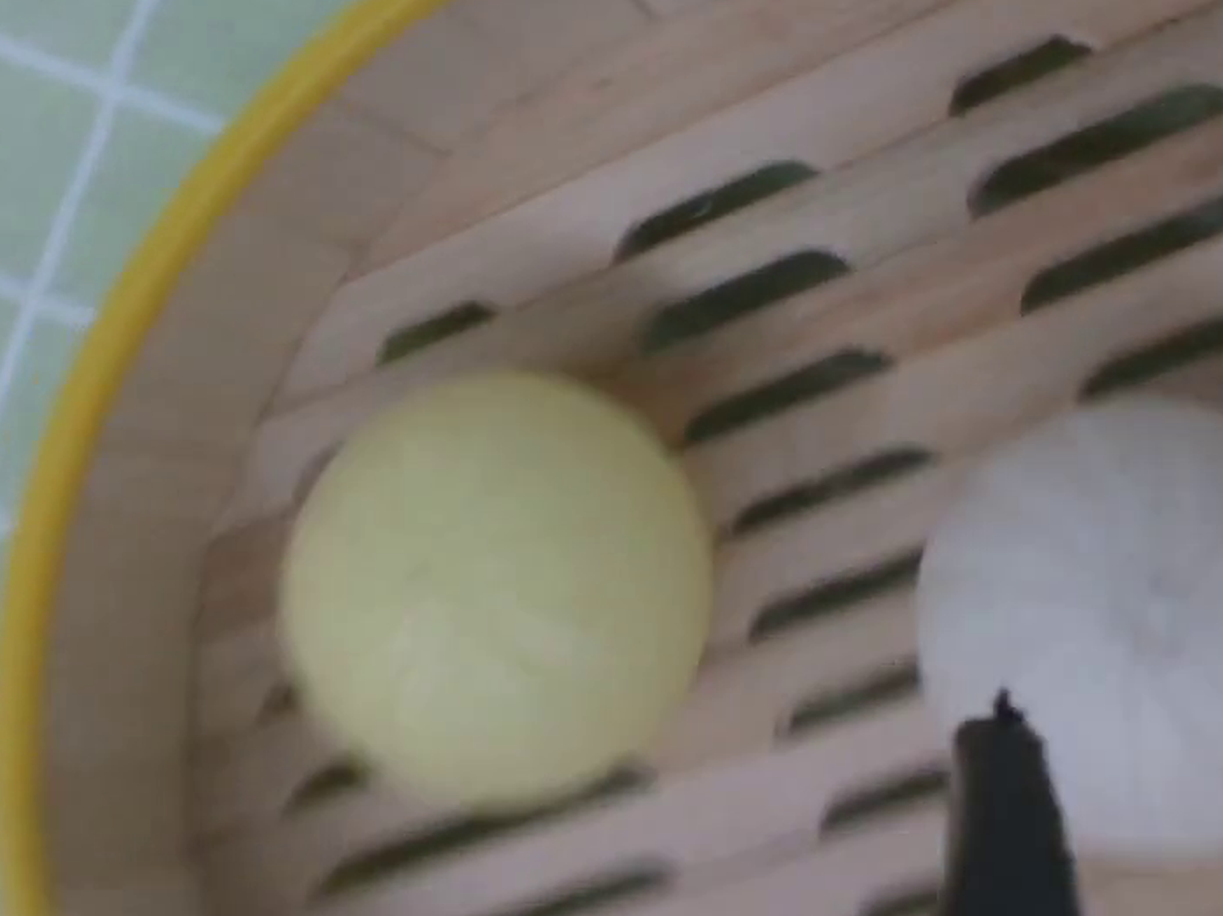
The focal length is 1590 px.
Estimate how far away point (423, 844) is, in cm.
22.4
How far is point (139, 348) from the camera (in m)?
0.199
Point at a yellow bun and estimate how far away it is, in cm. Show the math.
Position in the image: (500, 555)
Opposite edges: (347, 741), (654, 435)
Size in pixels = √((654 − 347)² + (741 − 435)²) = 433 px
Real size ≈ 5.2 cm
Distance = focal length × real size ÷ size in pixels = 1590 × 5.2 ÷ 433 = 19.1 cm
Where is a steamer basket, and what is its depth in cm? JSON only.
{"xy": [922, 116], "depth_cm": 20.7}
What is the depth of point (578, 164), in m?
0.218
